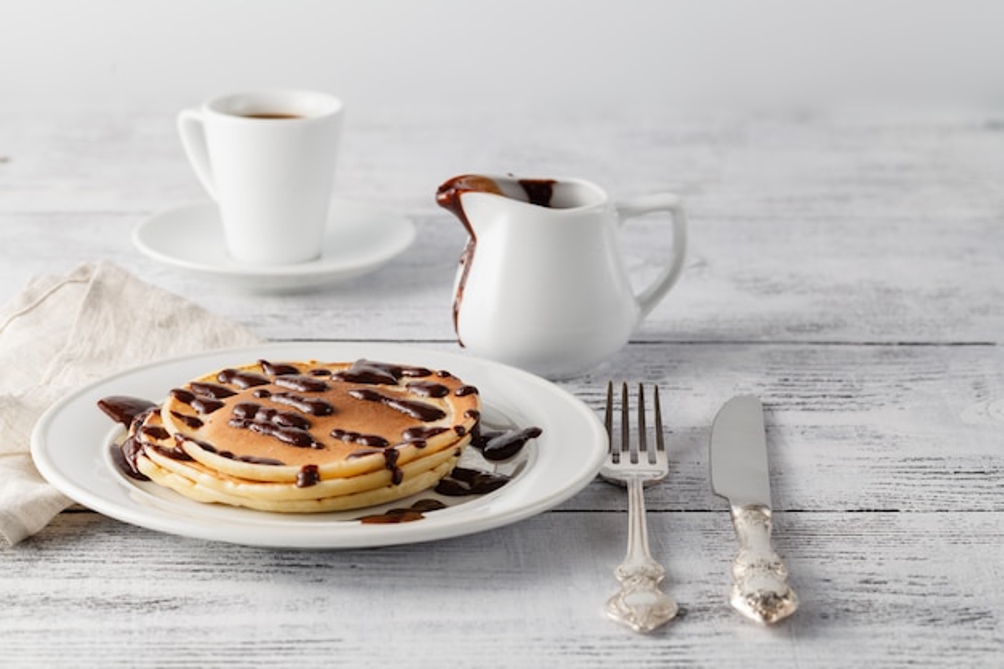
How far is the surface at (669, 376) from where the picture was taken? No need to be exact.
0.99 m
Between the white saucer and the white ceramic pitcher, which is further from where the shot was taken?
the white saucer
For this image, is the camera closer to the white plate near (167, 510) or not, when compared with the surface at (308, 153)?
yes
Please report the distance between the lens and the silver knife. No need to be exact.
0.81 m
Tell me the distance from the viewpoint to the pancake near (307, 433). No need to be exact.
0.80 m
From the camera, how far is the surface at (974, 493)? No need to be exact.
0.86 m
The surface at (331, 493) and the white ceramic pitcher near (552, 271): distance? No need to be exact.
0.21 m
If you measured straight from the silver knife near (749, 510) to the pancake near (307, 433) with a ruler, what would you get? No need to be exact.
0.17 m
